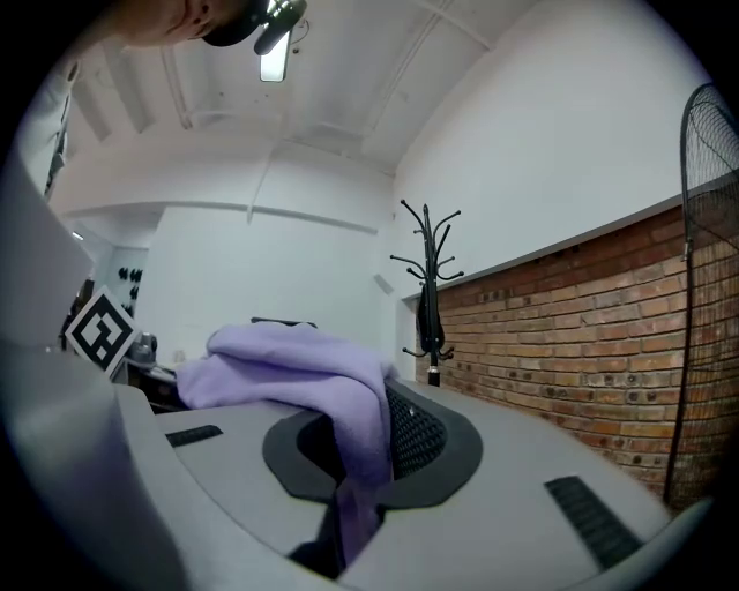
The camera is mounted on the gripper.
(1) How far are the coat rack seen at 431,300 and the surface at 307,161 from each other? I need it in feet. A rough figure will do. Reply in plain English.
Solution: Around 7ft, point to point.
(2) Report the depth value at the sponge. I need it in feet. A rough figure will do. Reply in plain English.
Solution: The camera can't see the sponge from here.
